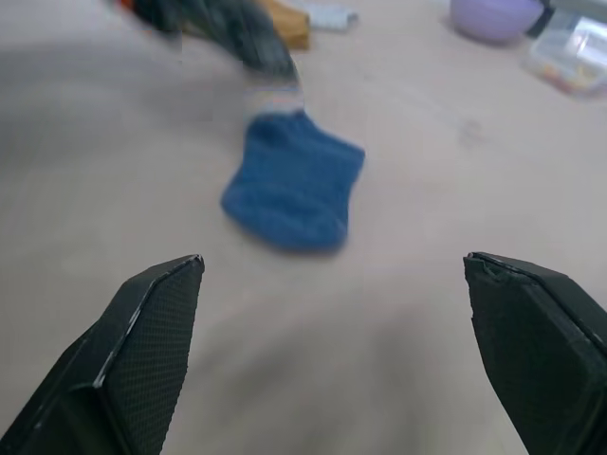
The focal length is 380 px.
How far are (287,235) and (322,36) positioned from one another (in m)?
0.347

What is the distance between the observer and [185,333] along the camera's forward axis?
88 millimetres

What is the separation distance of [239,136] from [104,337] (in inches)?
9.20

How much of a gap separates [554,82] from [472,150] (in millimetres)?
244

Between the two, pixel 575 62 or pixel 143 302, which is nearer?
pixel 143 302

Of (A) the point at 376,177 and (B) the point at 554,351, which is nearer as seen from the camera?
(B) the point at 554,351

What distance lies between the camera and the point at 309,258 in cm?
20.1

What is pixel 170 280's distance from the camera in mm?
80

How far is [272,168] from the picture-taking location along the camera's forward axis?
0.252m

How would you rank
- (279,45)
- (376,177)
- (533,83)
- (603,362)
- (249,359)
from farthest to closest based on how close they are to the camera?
(533,83), (376,177), (279,45), (249,359), (603,362)

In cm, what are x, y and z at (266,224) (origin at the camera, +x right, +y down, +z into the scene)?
(-1.7, -0.2, 20.5)

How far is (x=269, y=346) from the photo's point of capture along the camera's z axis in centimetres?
15.0

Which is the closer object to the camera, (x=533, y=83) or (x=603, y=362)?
(x=603, y=362)

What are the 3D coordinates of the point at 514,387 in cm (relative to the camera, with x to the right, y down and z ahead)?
(4.4, 3.2, 7.4)

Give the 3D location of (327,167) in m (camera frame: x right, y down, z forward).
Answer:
(0.020, -0.042, 0.260)

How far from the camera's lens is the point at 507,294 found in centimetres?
7.8

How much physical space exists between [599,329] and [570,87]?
19.79 inches

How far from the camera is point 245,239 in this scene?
0.206 meters

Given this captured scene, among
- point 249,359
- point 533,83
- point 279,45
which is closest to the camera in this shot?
point 249,359

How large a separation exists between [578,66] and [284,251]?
1.578 feet

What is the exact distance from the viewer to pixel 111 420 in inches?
2.26

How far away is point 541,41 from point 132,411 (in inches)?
22.90

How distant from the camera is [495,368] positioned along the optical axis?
82mm
